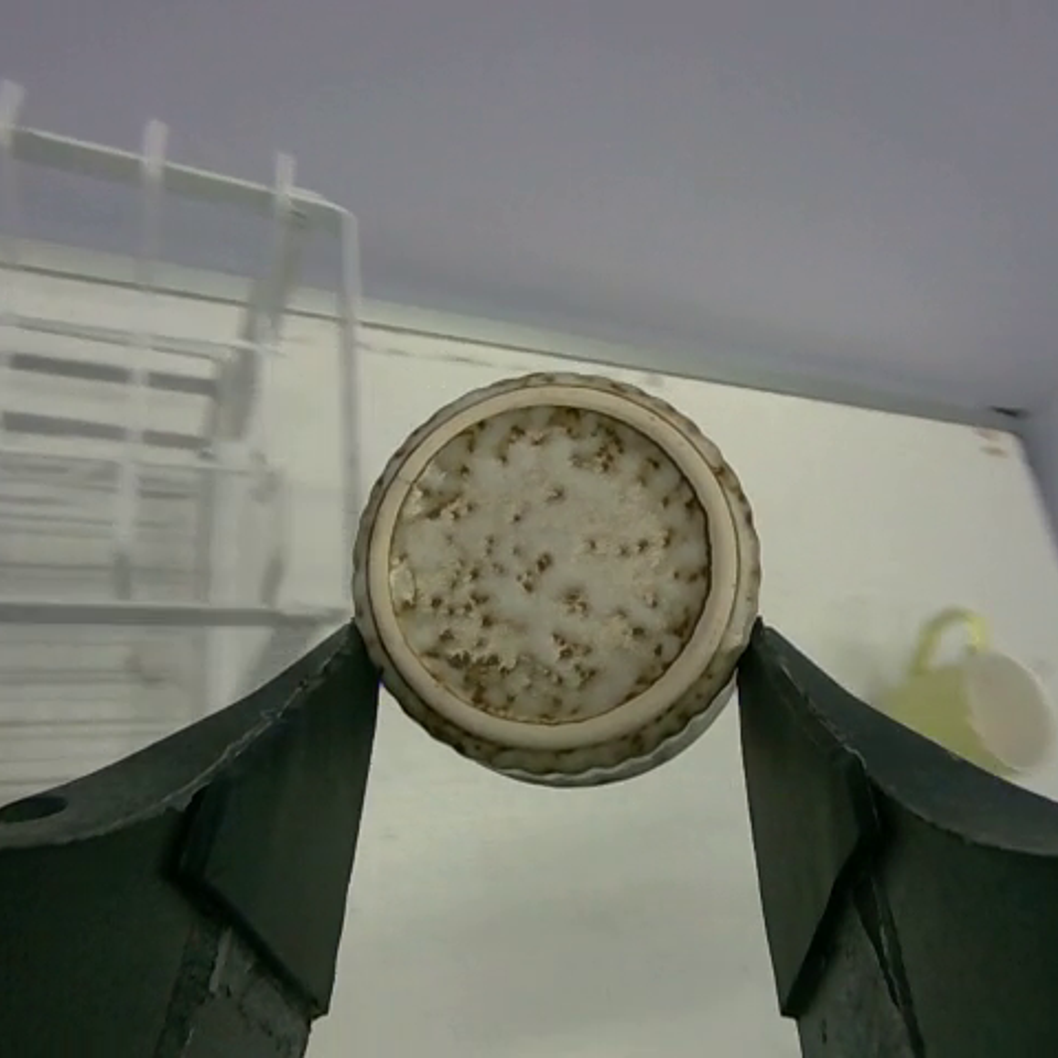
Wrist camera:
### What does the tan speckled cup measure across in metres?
0.065

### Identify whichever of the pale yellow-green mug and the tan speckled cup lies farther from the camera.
pale yellow-green mug

